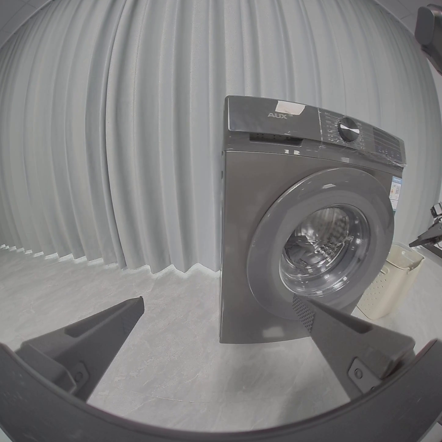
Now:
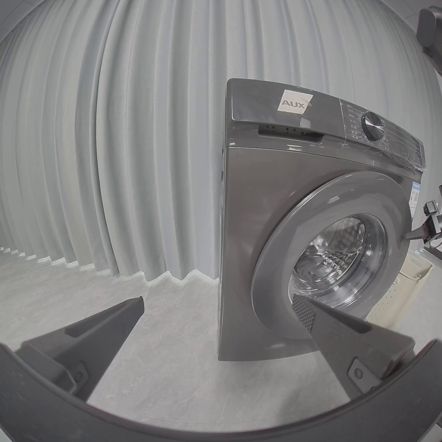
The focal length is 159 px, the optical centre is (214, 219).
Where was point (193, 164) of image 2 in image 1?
[195, 164]
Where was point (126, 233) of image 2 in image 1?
[134, 228]
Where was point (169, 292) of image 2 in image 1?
[173, 284]
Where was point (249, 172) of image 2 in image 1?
[242, 171]
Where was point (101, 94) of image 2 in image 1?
[109, 99]
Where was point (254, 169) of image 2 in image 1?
[247, 168]
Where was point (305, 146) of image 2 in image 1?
[288, 149]
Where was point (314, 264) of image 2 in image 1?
[305, 253]
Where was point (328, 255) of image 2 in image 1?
[319, 245]
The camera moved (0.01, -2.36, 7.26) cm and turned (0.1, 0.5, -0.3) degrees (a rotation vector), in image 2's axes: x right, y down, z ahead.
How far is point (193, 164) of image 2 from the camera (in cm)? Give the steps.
In image 1: (195, 164)
Lens distortion: small
With the camera's turn undone = (195, 164) rotated by (-0.1, -0.5, 0.3) degrees = (194, 164)
Shift in x = 194 − 193 = 1 px, too small to triangulate
Estimated depth ≈ 76.9 cm
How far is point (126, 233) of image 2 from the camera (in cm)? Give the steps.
In image 1: (134, 228)
Lens distortion: too large to triangulate
Estimated depth ≈ 88.0 cm
